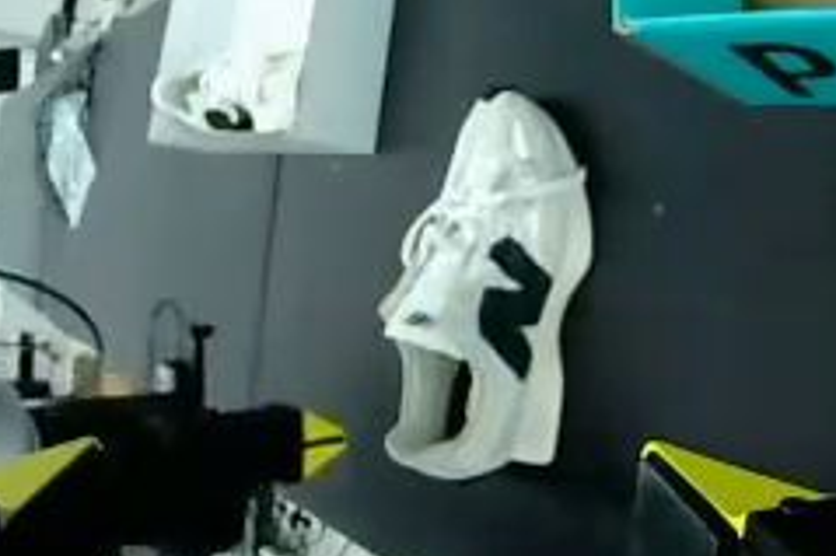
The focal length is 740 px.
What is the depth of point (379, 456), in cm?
68.0
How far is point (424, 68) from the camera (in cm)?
69.6
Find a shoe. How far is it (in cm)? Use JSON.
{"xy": [498, 246], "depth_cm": 50.6}
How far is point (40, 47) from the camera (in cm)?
342.4
